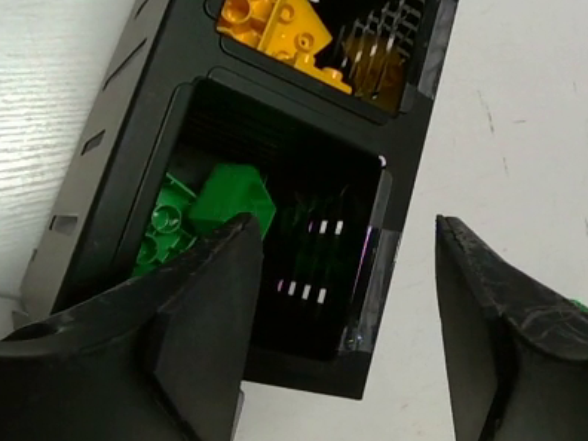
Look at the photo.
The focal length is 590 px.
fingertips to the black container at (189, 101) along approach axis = 4.6 cm
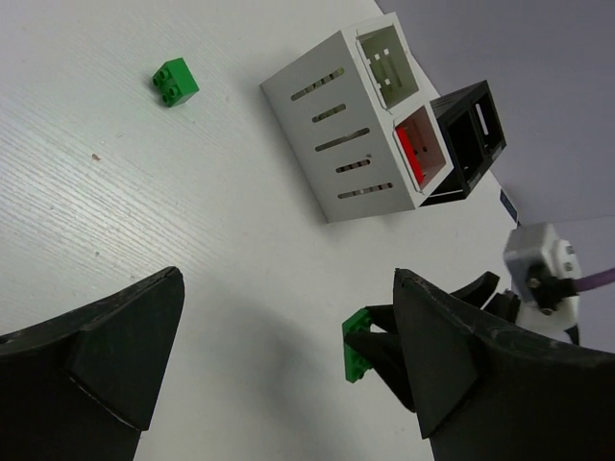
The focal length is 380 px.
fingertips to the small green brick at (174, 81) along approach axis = 23.4 cm
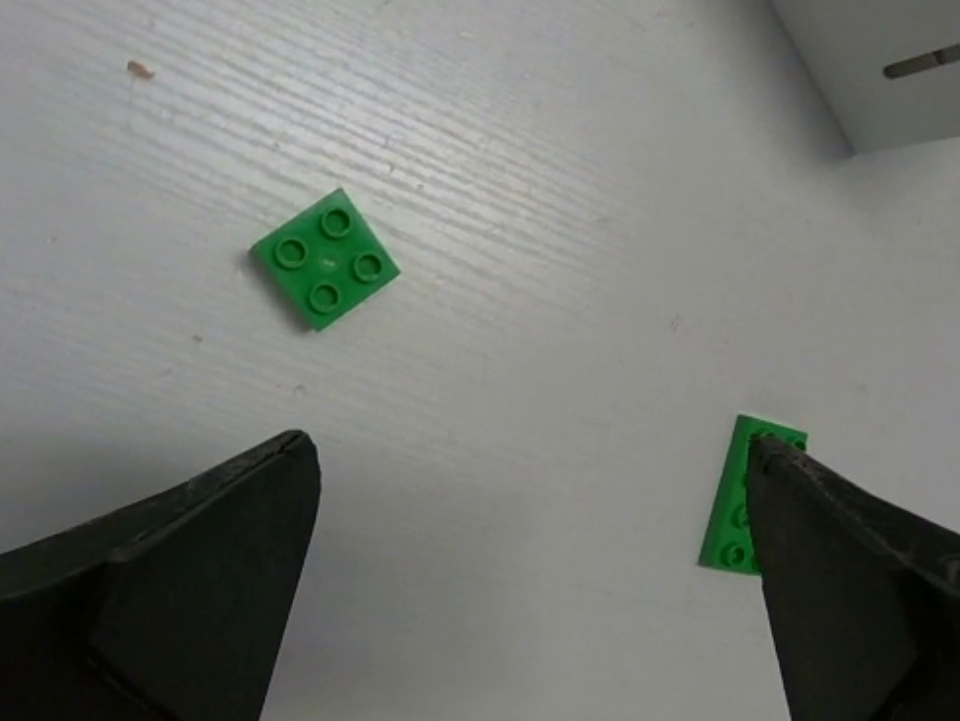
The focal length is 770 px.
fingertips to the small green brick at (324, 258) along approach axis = 8.8 cm
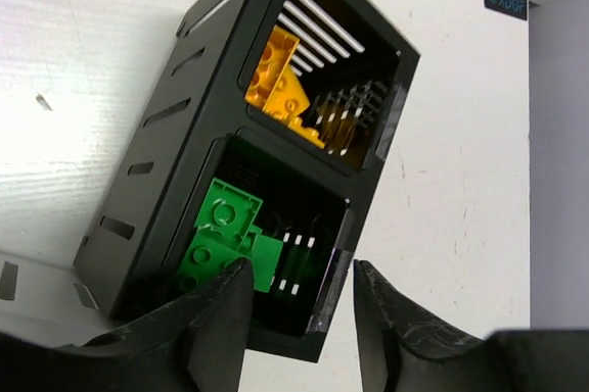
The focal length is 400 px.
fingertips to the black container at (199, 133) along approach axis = 5.0 cm
